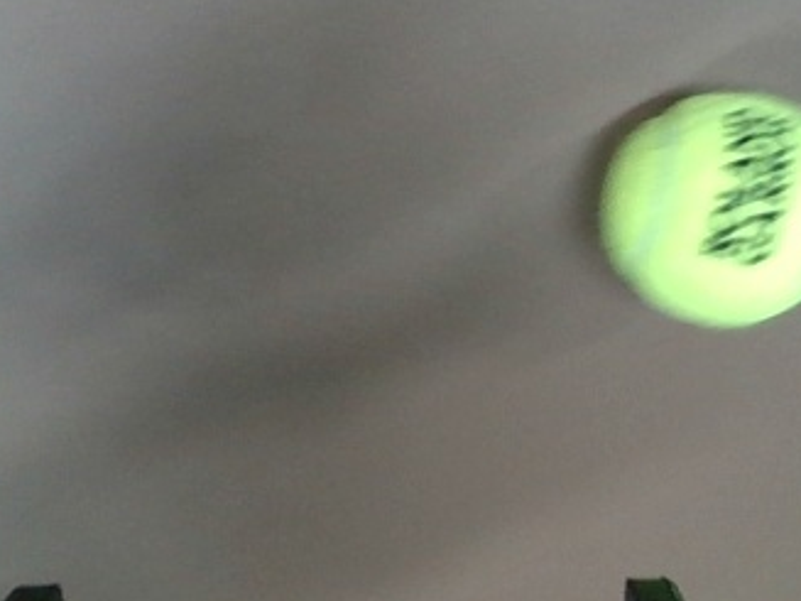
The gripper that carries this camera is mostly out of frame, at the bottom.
Question: Gripper needs to face the tennis ball near [728, 195]. What's the shift across and up/down? Use a full sentence.
Answer: In the wrist camera view, aligning the jaws with the tennis ball near [728, 195] takes a move of 9.8 centimeters to the right and 6.4 centimeters up.

Question: Teleop check — nudging the hand 20 centimeters forward, would it still be short of the tennis ball near [728, 195]? Write 1 for yes and 0 for no.
Answer: 0

